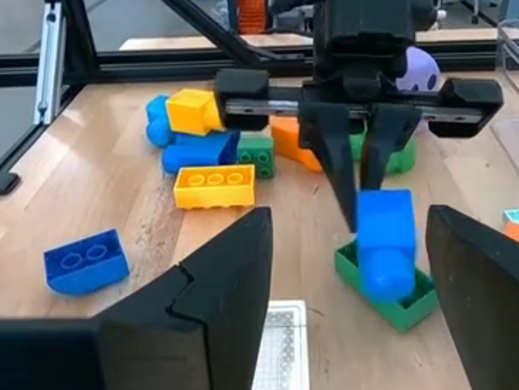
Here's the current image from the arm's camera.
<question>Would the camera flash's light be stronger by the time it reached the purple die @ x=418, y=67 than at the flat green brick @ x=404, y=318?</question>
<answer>no</answer>
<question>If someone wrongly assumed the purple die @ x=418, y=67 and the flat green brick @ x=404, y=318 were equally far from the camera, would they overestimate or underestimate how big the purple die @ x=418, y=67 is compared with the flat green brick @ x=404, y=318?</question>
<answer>underestimate</answer>
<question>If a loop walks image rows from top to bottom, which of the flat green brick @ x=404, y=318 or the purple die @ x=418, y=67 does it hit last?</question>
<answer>the flat green brick</answer>
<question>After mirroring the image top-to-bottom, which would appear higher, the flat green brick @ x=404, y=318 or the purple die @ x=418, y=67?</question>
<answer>the flat green brick</answer>
